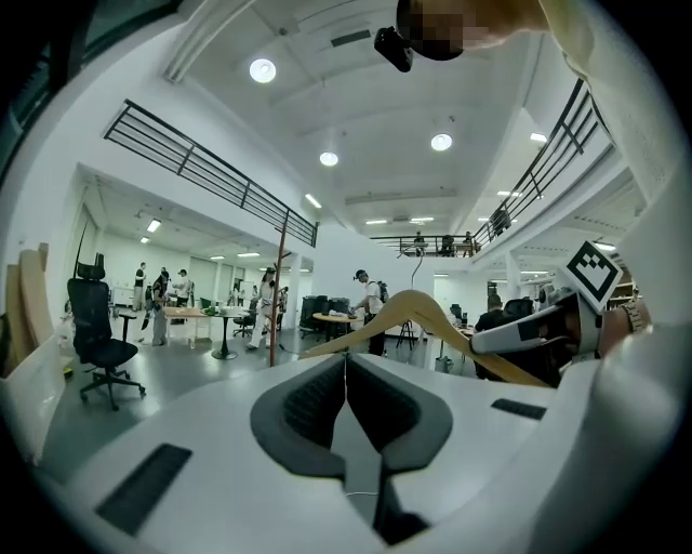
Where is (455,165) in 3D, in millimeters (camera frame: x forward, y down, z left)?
(4427, -3835, -3859)

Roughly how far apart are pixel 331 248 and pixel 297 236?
1297 millimetres

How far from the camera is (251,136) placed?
324.2 cm

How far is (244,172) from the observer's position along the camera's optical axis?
3381mm

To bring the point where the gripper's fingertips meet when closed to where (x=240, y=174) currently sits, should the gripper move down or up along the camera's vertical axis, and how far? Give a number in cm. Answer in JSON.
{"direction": "up", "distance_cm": 243.8}

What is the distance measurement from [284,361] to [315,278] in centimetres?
376.9

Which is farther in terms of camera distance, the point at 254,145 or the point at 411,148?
the point at 411,148

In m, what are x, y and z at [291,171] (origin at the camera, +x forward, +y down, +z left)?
(4.929, -3.552, 1.842)

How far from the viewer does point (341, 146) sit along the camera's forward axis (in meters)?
4.61

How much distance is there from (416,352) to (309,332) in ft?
9.67

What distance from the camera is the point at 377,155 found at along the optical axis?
190.54 inches

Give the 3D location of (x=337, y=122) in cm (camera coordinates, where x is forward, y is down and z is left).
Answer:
(371.5, -439.6, 20.7)

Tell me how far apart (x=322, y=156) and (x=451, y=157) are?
13.959ft

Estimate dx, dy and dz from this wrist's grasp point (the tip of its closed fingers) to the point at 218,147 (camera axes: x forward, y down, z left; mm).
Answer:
(2454, -2918, 2844)

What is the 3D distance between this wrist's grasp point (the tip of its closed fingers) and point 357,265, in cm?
543.2

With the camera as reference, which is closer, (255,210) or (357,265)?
(255,210)

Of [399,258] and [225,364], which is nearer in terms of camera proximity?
[225,364]

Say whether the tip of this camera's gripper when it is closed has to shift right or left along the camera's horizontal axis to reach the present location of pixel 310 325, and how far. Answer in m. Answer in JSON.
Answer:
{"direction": "left", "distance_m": 1.030}

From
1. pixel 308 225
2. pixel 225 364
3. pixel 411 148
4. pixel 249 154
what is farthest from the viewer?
pixel 308 225

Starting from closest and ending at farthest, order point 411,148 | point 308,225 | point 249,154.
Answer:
point 249,154 < point 411,148 < point 308,225

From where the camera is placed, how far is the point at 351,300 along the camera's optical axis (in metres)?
5.32

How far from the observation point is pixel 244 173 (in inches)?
133.06

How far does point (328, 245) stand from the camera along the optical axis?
6.12 metres

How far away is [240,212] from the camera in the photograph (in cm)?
321.7

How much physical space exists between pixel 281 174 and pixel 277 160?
19.02 inches

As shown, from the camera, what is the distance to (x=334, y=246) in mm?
6005

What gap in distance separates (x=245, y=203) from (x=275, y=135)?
2.44 meters
